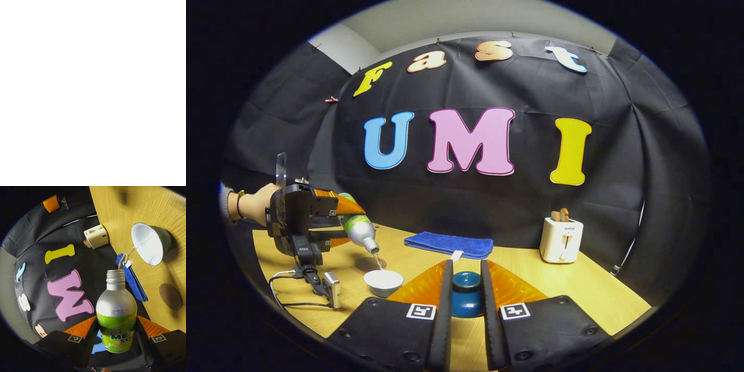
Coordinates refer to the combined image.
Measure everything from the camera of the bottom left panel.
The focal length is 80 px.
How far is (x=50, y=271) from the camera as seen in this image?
1.963ft

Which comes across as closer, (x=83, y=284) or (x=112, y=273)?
(x=112, y=273)

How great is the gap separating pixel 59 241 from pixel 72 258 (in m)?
0.243

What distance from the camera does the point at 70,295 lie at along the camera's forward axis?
503mm

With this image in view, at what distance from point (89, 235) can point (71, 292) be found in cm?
42.3

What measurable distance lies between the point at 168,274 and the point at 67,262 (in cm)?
61.2

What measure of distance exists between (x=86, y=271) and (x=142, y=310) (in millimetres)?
465

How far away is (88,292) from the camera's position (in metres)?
0.497

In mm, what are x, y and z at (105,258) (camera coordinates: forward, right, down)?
(565, 85, -170)

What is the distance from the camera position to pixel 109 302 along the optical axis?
0.312ft

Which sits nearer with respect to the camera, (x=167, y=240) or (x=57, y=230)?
(x=167, y=240)

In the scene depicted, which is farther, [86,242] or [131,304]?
[86,242]

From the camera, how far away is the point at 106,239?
1.725ft

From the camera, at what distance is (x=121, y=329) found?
0.084m

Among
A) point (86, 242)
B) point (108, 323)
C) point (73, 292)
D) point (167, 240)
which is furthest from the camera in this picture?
point (86, 242)

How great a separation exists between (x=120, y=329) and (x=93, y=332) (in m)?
0.037

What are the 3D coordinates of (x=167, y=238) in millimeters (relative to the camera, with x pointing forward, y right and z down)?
(46, 68, -48)

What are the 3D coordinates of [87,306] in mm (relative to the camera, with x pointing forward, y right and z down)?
(464, -43, 183)

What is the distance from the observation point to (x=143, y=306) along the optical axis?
41.1 centimetres

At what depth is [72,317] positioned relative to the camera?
46.5cm

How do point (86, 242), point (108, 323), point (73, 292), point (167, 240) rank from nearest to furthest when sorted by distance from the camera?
point (167, 240), point (108, 323), point (73, 292), point (86, 242)

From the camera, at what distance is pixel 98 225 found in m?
0.469

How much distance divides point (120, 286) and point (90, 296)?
40.2 cm
